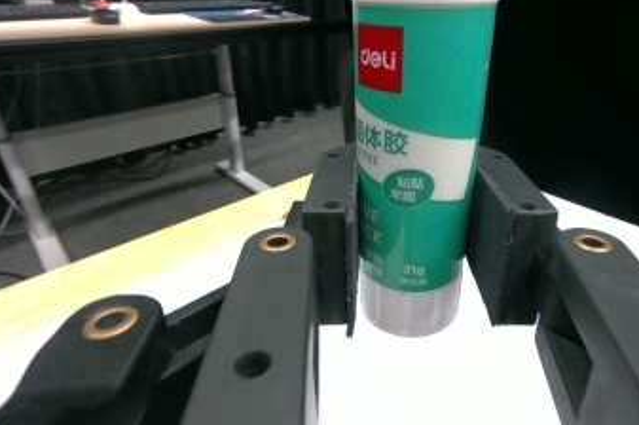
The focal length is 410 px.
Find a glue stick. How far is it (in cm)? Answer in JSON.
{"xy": [423, 10], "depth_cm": 7.4}
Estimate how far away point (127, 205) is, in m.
1.688
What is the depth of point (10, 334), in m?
0.320
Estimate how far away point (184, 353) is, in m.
0.067
